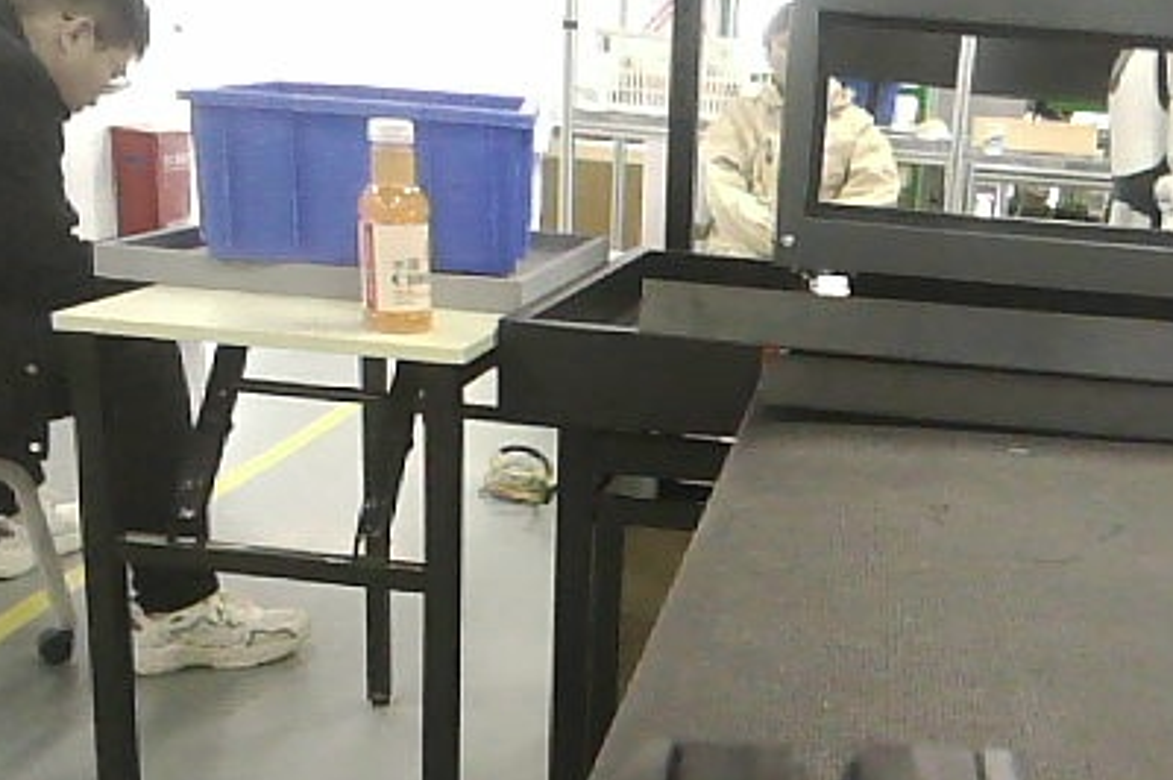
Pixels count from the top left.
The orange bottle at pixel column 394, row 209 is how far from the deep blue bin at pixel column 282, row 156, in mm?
210

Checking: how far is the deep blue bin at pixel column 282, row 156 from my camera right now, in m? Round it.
1.43

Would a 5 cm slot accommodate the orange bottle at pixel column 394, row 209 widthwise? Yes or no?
no

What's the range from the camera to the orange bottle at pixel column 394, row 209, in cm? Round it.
130

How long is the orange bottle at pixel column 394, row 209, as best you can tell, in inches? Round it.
7

